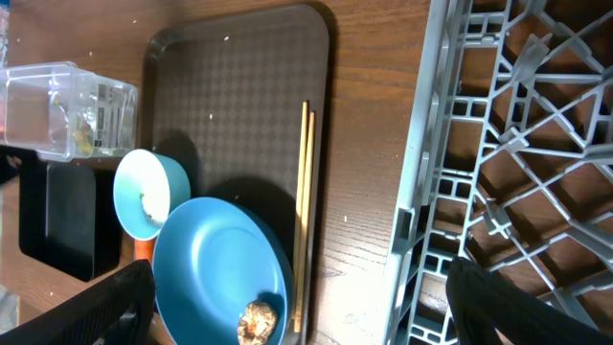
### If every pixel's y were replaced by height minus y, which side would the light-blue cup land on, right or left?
left

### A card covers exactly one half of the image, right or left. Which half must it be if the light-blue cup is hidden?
left

